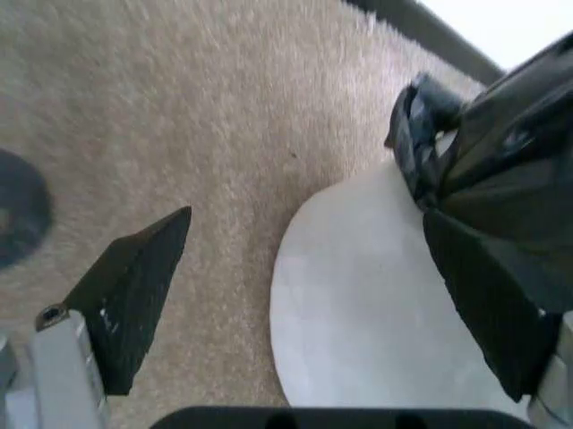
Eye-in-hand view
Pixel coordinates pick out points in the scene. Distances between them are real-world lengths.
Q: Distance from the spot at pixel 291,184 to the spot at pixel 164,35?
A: 16.3 centimeters.
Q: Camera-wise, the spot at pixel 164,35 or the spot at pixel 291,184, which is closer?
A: The spot at pixel 164,35.
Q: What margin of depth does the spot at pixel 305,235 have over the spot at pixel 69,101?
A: 6.3 centimeters.
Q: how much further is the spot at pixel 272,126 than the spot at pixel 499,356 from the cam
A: 23.3 centimeters.
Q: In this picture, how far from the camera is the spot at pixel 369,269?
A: 19.6 centimeters.
